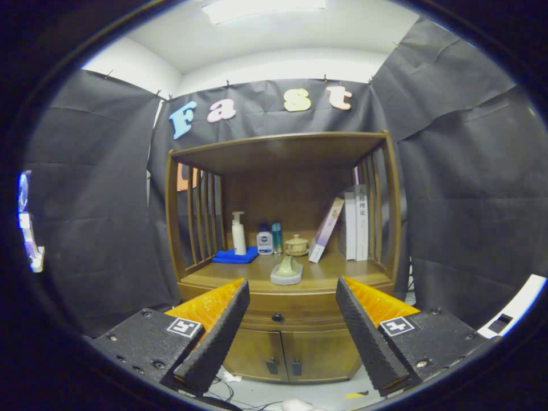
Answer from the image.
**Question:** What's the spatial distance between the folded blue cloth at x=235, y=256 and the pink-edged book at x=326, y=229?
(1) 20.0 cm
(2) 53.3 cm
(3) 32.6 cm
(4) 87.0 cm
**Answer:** 3

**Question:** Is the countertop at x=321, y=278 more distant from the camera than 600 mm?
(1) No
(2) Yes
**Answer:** 1

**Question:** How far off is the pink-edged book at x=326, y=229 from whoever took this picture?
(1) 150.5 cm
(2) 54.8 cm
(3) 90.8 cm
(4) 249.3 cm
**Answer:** 2

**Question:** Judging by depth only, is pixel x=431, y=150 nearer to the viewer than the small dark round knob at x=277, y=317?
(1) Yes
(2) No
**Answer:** 2

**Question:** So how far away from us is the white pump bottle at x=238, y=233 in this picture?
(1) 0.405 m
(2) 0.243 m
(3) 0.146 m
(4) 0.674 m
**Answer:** 4

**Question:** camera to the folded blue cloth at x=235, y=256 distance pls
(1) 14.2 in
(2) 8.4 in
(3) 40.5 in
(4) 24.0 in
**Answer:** 4

